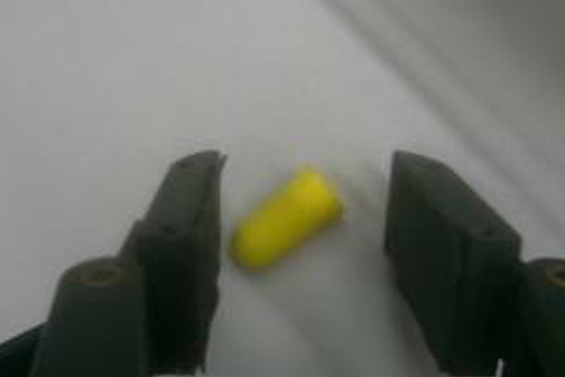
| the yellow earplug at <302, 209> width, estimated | 1.1 cm |
